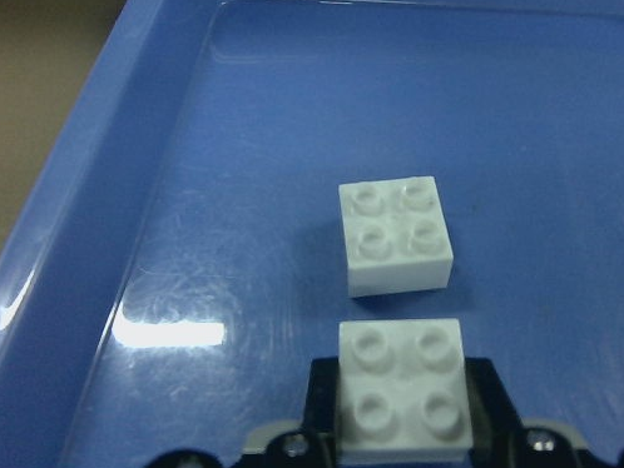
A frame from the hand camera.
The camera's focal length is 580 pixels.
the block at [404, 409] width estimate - 30 mm.
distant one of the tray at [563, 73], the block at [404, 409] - The tray.
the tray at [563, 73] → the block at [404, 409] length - 170 mm.
